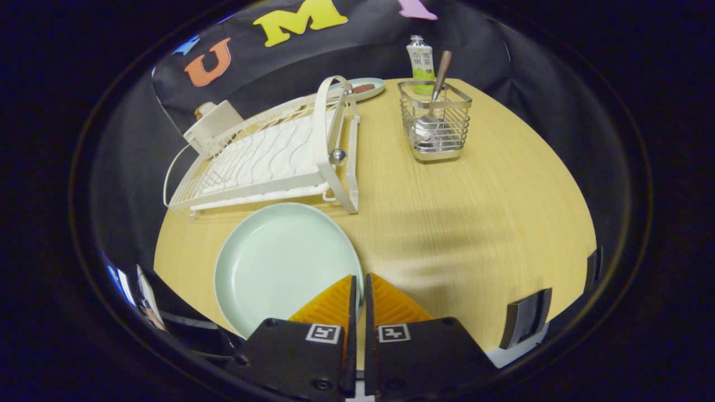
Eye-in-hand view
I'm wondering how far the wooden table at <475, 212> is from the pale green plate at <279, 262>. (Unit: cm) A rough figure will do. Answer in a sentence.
distance from the pale green plate at <279, 262> to the wooden table at <475, 212> is roughly 24 cm
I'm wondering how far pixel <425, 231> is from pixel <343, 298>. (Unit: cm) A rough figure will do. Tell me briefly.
distance from pixel <343, 298> to pixel <425, 231> is roughly 11 cm
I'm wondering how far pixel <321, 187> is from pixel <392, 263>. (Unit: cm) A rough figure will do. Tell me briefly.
distance from pixel <392, 263> to pixel <321, 187> is roughly 11 cm
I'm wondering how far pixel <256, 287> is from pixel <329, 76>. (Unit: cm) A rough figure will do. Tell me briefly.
distance from pixel <329, 76> to pixel <256, 287> is roughly 78 cm
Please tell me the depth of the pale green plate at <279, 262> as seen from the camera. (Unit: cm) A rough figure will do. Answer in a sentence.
Measured from the camera, the pale green plate at <279, 262> is 19 cm away.
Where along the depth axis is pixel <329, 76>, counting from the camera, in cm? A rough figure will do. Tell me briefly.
Measured from the camera, pixel <329, 76> is 52 cm away.
